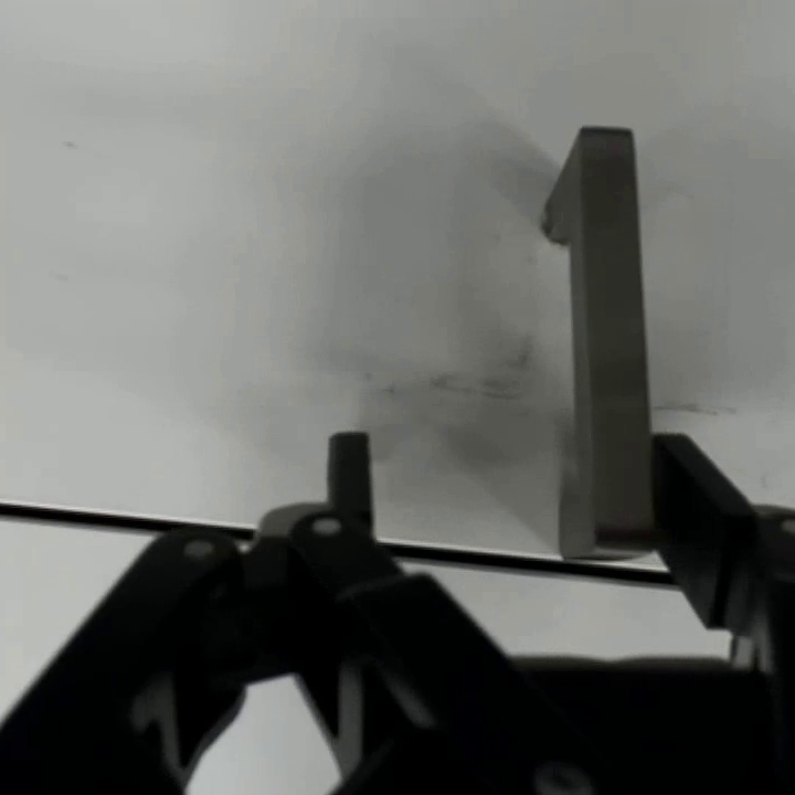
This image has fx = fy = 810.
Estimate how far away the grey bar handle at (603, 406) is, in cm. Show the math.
Physical size ≈ 9.1 cm
Edge pixels: (591, 127), (611, 558)
Size in pixels = √((611 − 591)² + (558 − 127)²) = 431 px
Depth = focal length × physical size ÷ size in pixels = 810 × 9.1 ÷ 431 = 17.1 cm
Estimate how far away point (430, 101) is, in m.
0.209
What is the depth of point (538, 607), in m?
0.184
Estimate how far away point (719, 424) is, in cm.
19.4
